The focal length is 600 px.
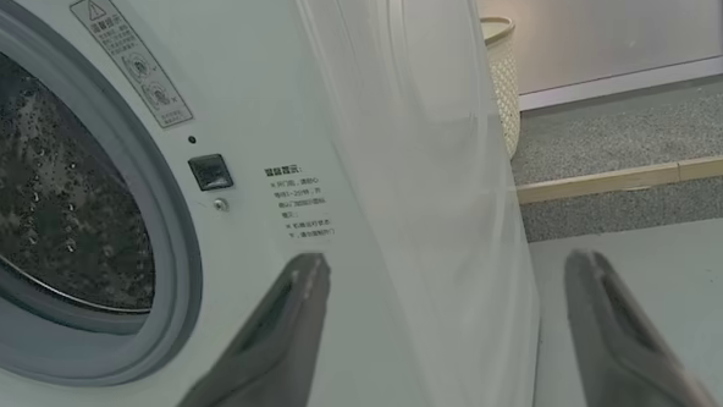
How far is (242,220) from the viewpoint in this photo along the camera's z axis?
392 millimetres

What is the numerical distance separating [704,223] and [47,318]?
926mm

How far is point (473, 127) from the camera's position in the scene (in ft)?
1.93

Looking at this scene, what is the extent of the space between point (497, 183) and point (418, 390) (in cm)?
33.3

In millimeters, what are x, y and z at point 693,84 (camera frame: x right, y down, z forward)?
(658, -236, 1123)

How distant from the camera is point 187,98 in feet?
1.17

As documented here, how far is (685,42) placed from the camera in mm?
1146

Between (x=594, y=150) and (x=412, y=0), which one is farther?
(x=594, y=150)

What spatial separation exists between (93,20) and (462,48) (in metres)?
0.34

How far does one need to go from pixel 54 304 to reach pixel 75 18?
0.34 meters

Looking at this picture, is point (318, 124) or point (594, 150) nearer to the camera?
point (318, 124)

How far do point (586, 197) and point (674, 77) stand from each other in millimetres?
379

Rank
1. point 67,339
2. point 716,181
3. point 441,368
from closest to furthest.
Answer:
point 441,368 → point 67,339 → point 716,181

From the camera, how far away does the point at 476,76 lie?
636 mm

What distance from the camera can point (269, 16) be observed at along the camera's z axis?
0.983 feet

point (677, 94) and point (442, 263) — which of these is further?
point (677, 94)

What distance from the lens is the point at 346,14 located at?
13.30 inches

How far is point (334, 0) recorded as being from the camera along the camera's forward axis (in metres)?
0.33

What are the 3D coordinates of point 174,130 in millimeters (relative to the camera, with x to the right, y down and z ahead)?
(-110, -44, 373)

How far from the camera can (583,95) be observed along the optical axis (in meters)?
1.18

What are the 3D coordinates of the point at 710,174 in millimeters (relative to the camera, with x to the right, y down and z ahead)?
(557, -46, 905)

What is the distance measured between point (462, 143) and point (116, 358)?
0.34 metres

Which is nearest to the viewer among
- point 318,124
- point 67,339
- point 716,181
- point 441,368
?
point 318,124
